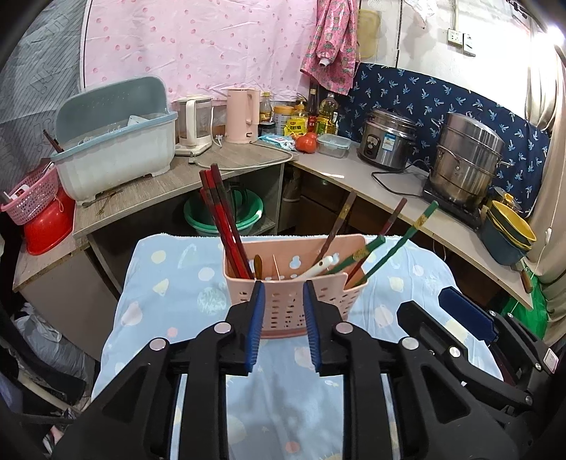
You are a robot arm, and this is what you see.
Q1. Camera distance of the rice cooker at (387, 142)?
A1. 795mm, roughly.

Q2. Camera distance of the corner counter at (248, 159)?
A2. 723mm, roughly.

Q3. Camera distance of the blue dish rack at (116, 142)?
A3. 404mm, roughly.

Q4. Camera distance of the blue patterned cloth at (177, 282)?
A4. 348mm, roughly.

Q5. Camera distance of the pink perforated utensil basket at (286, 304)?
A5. 254mm, roughly.

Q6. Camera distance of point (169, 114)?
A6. 488mm, roughly.

